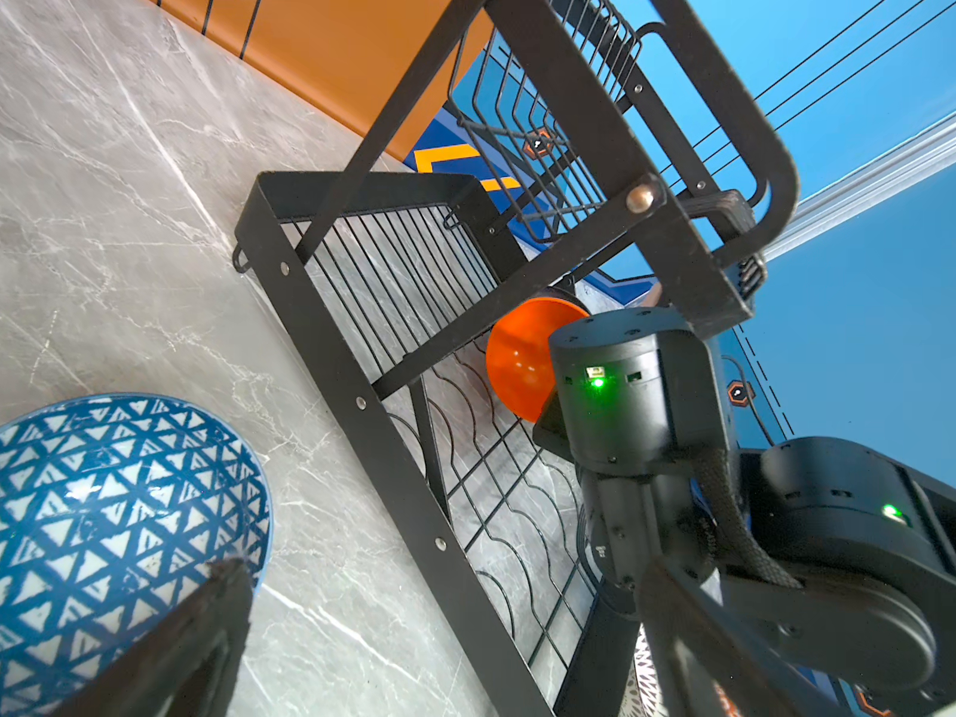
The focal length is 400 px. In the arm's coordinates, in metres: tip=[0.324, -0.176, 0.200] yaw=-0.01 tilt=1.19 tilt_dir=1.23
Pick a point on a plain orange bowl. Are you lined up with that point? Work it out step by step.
Plain orange bowl: at (520, 371)
Where the gripper would land if lowered straight down: (216, 622)
Gap right in the picture ≈ 0.199 m
Gap up in the picture ≈ 0.194 m
Picture right, in the arm's axes = (cos(yaw), sin(yaw)) = (cos(-0.01), sin(-0.01)) = (1.000, -0.010)
Picture up, in the arm's axes = (-sin(yaw), cos(yaw)) = (0.010, 1.000)
Move = gap right · picture right + gap up · picture up = 0.199 · (1.000, -0.010) + 0.194 · (0.010, 1.000) = (0.201, 0.192) m
Target = tip + move = (0.324, -0.176) + (0.201, 0.192) = (0.525, 0.016) m
Distance to move = √(0.201² + 0.192²) = 0.278 m
Lined up (within 0.02 m)? 0.278 ≥ 0.02, so no
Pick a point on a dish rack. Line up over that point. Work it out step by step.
Dish rack: at (389, 264)
Where the gripper would land if lowered straight down: (216, 622)
Gap right in the picture ≈ 0.074 m
Gap up in the picture ≈ 0.290 m
Picture right, in the arm's axes = (cos(yaw), sin(yaw)) = (cos(-0.01), sin(-0.01)) = (1.000, -0.010)
Picture up, in the arm's axes = (-sin(yaw), cos(yaw)) = (0.010, 1.000)
Move = gap right · picture right + gap up · picture up = 0.074 · (1.000, -0.010) + 0.290 · (0.010, 1.000) = (0.077, 0.289) m
Target = tip + move = (0.324, -0.176) + (0.077, 0.289) = (0.401, 0.113) m
Distance to move = √(0.077² + 0.289²) = 0.299 m
Lined up already (within 0.02 m)? 0.299 ≥ 0.02, so no
